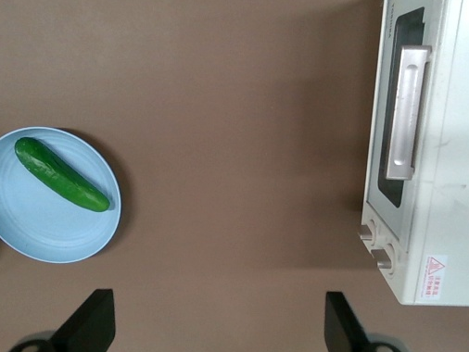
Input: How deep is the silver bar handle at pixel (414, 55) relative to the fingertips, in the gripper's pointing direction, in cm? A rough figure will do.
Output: around 20 centimetres
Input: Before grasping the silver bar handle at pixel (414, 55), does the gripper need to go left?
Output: no
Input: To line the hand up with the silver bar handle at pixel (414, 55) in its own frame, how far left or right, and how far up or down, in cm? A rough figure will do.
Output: right 17 centimetres and up 14 centimetres
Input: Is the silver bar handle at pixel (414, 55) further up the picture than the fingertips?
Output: yes
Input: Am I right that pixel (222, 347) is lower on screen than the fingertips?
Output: yes
